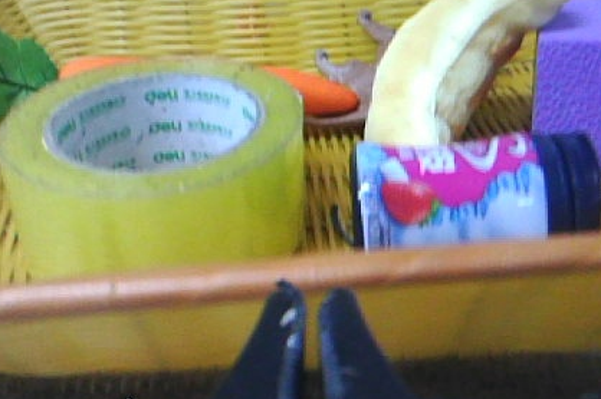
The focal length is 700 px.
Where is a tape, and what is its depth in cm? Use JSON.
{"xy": [207, 181], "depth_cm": 22.1}
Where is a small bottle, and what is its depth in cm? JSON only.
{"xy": [518, 184], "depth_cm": 22.6}
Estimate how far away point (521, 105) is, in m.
0.370
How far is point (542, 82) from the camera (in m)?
0.296
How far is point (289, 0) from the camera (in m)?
0.408
